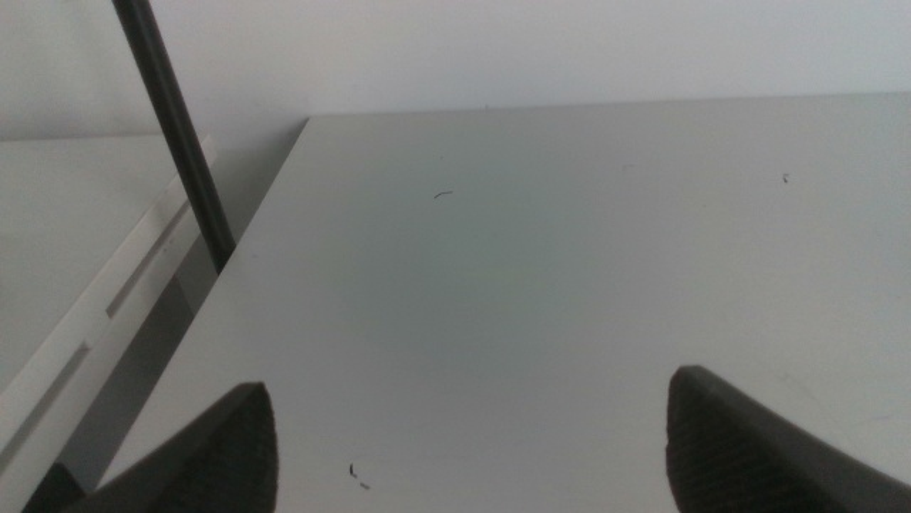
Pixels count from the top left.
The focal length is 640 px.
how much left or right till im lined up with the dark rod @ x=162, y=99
7.1 inches to the left

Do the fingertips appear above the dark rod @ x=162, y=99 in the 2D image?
no

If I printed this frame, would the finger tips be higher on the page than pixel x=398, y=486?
yes

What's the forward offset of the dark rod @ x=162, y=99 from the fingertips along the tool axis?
11.9 inches

